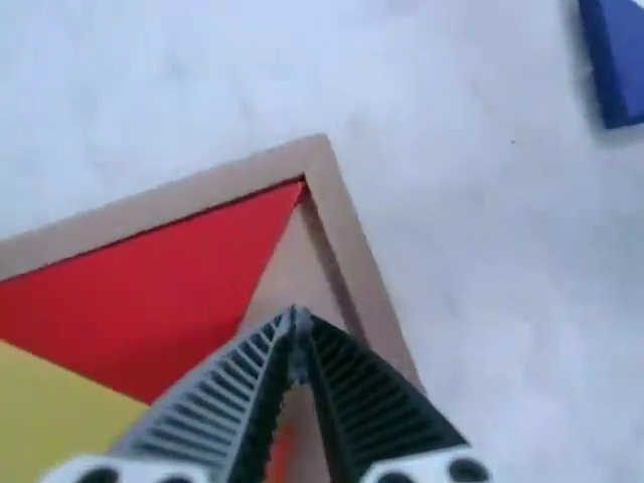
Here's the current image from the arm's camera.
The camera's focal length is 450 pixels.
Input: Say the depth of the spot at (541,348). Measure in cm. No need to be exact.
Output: 13 cm
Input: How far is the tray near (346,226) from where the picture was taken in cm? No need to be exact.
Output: 12 cm
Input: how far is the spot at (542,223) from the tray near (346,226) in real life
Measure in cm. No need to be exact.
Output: 6 cm
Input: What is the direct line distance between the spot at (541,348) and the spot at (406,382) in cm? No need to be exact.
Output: 6 cm
